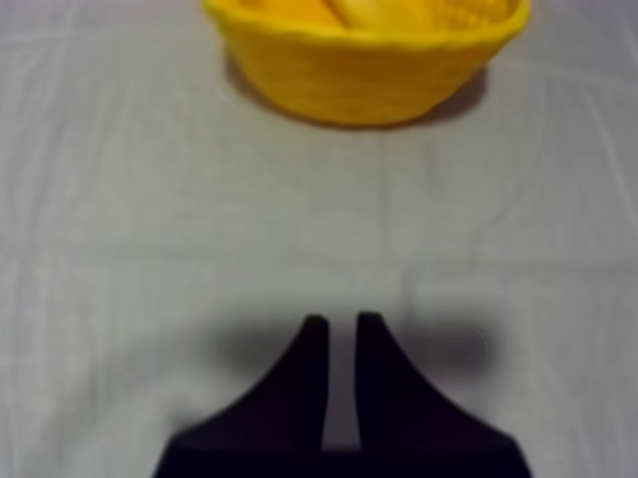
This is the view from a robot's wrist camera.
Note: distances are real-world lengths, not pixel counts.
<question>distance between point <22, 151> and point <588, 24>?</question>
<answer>roughly 46.6cm</answer>
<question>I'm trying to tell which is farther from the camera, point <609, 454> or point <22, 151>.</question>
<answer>point <22, 151></answer>
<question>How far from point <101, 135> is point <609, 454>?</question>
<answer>roughly 38.7cm</answer>
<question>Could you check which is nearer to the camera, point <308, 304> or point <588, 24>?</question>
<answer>point <308, 304></answer>
